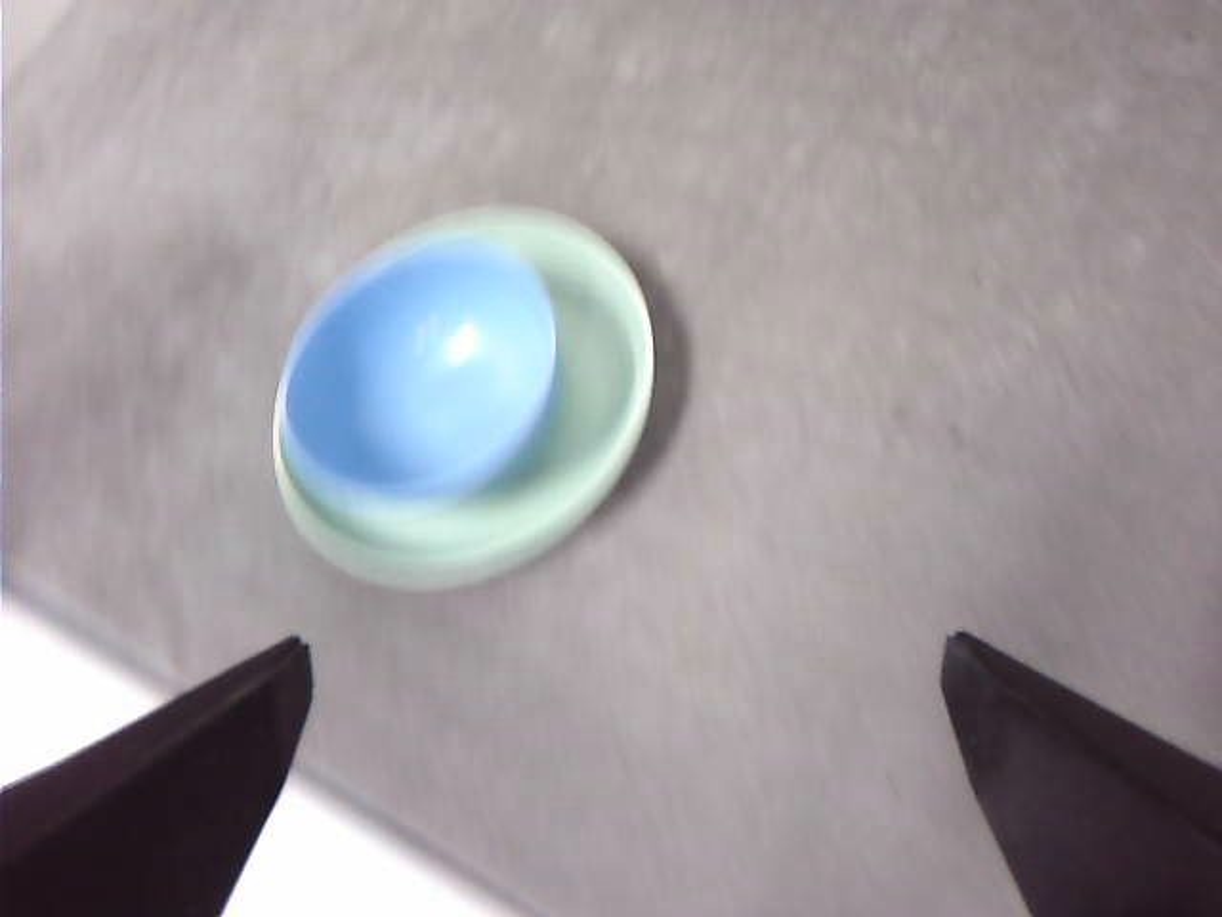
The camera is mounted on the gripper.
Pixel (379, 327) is 3.1 centimetres above the work surface.
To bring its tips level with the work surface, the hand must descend 23.9 centimetres.
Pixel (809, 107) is 0.0 centimetres above the work surface.
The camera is 36.0 centimetres above the work surface.
